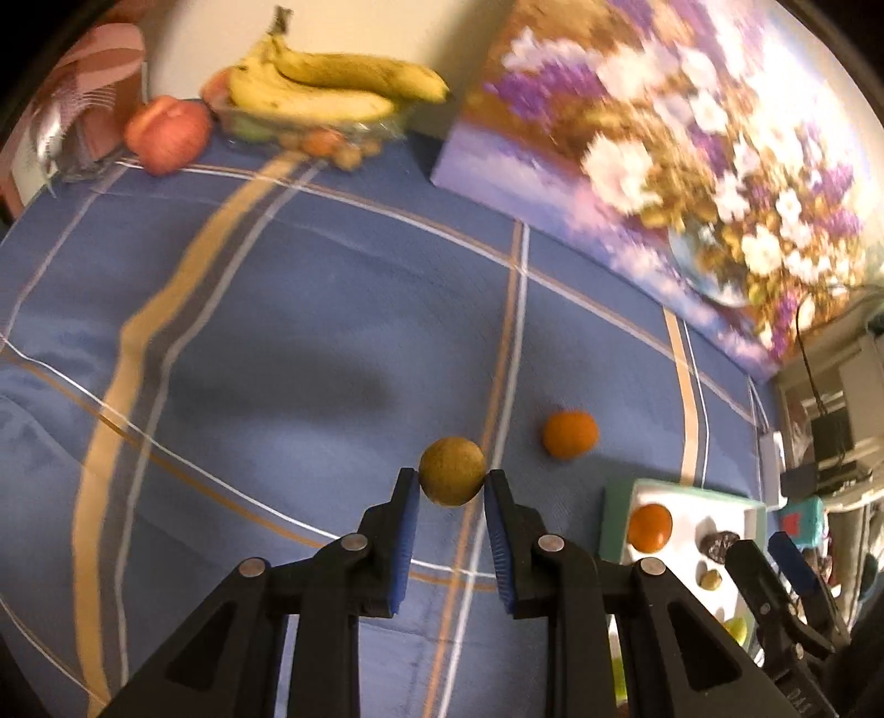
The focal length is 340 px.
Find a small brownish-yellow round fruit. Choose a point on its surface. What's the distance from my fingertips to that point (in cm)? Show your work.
Where the fingertips would meet: at (446, 477), depth ~ 13.1 cm
Small brownish-yellow round fruit: at (452, 462), depth ~ 11.7 cm
Ahead = object depth - fingertip depth = 11.7 - 13.1 = -1.4 cm
Right of the fingertips ~ 0.2 cm
Down from the fingertips ~ -0.9 cm
Straight-line distance = sqrt(ahead**2 + right**2 + down**2) = sqrt((-1.4)**2 + 0.2**2 + (-0.9)**2) = 1.7 cm
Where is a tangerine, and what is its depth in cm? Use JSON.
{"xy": [649, 532], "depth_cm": 18.8}
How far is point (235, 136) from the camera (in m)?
0.209
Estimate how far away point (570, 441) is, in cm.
19.2
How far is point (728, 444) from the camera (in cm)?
29.5
